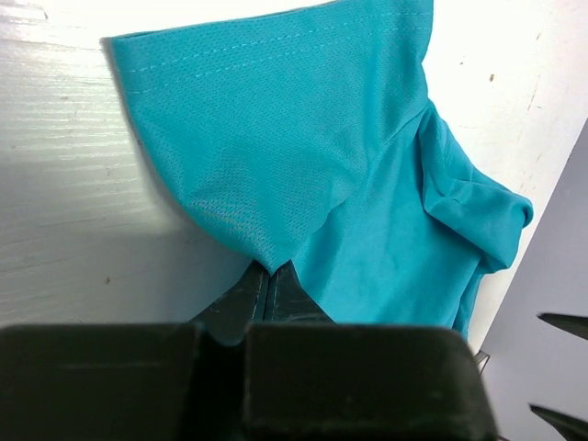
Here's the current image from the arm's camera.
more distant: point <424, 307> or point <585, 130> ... Point <585, 130>.
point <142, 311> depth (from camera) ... 15.1 cm.
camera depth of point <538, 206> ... 55.5 cm.
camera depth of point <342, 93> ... 16.5 cm.
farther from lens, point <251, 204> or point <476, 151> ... Point <476, 151>.
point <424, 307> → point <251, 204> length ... 23.2 cm.
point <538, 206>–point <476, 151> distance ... 33.5 cm.
